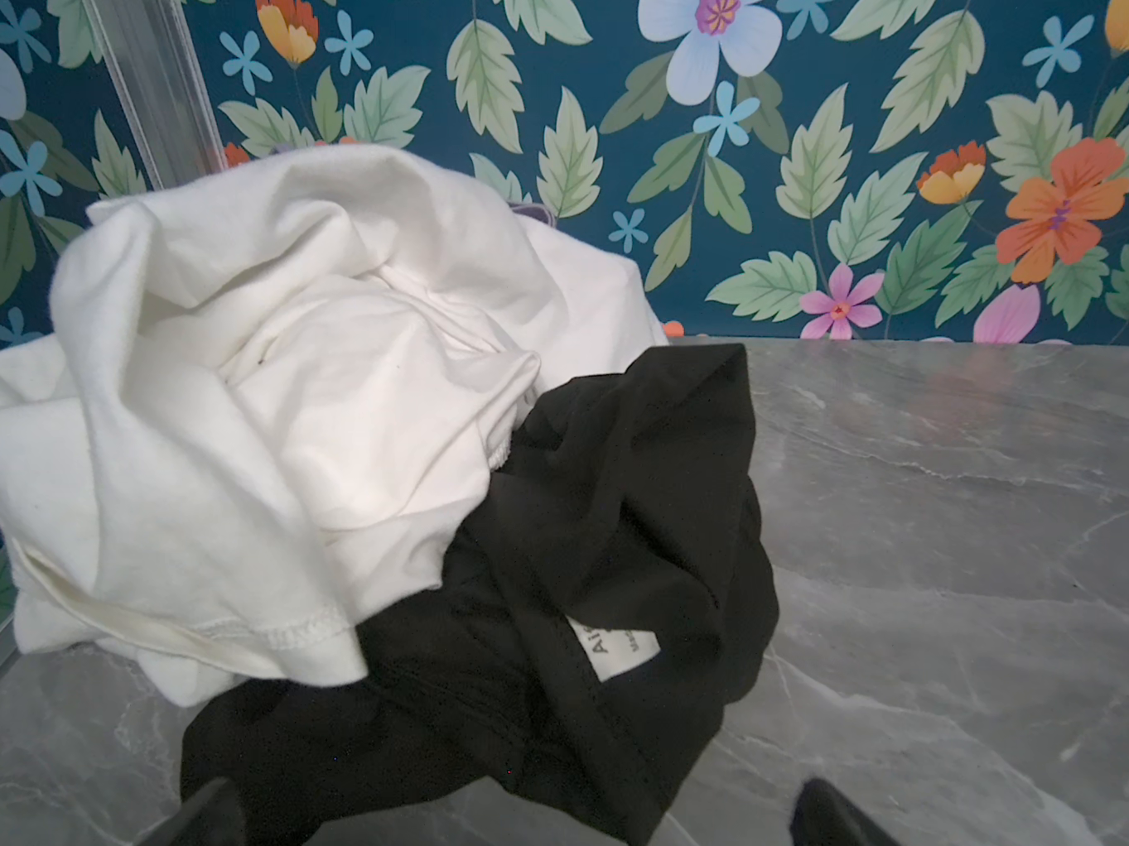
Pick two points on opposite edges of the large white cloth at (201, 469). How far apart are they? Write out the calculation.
Real size ~ 22.7 cm
Edges: (39, 650), (465, 176)
Apparent size = sqrt((465 - 39)**2 + (650 - 176)**2) = 637 px
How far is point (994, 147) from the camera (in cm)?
35.2
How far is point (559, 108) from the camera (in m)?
0.36
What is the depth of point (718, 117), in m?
0.36
